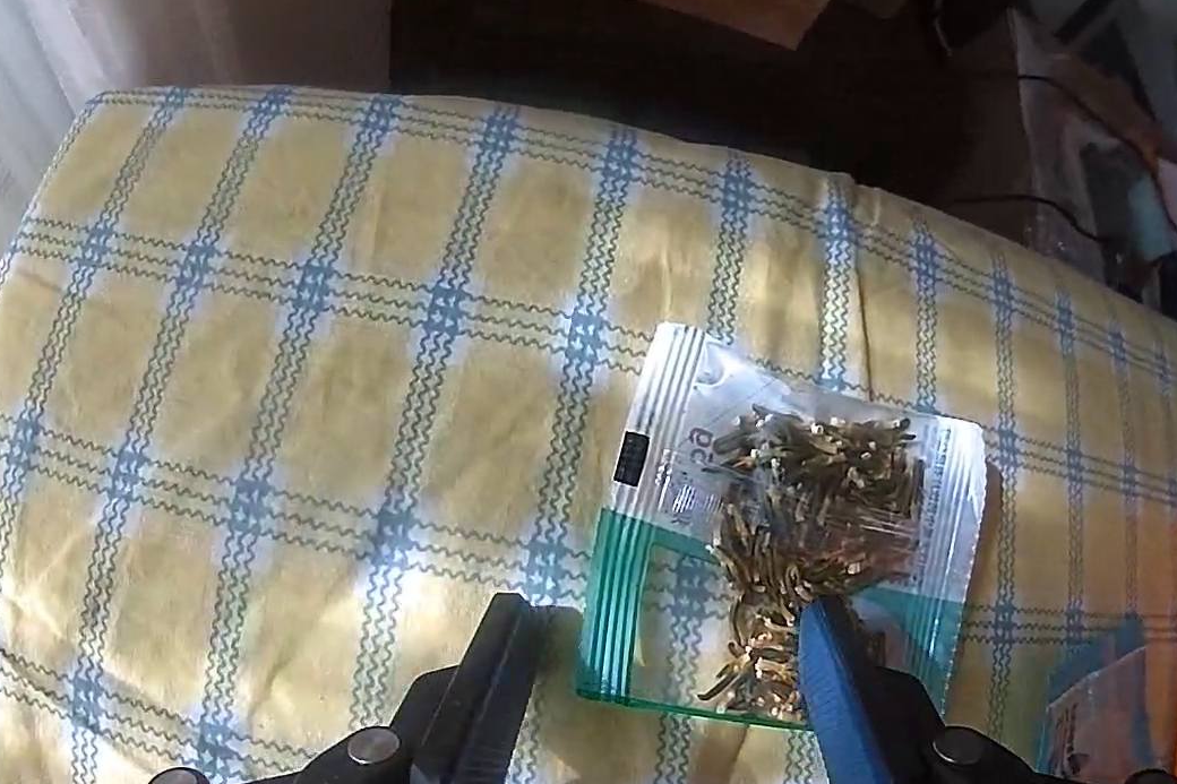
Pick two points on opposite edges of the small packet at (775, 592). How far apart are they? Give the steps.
True span ≈ 7.2 cm
Opposite edges: (749, 720), (818, 389)
Span in the image = sqrt((818 - 749)^2 + (720 - 389)^2) = 338 px
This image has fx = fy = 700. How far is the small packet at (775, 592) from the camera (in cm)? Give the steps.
Depth = focal length * true span / span in the image = 700 * 7.2 / 338 = 14.9 cm
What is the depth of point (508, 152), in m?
0.149
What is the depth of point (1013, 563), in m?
0.165
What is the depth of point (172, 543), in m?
0.107
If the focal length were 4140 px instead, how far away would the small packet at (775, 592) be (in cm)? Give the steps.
Depth = focal length * true span / span in the image = 4140 * 7.2 / 338 = 88.2 cm
